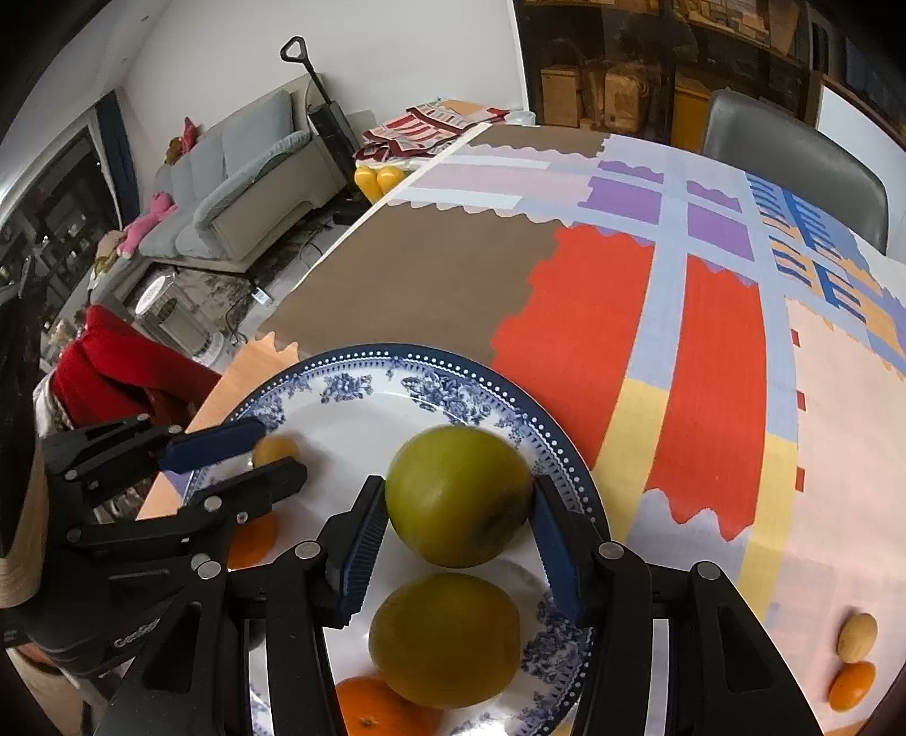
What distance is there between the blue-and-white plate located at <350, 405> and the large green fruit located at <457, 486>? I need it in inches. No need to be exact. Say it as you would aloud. Four inches
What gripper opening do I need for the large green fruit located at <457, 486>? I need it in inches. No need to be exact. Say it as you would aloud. Two inches
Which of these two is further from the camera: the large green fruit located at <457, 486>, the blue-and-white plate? The blue-and-white plate
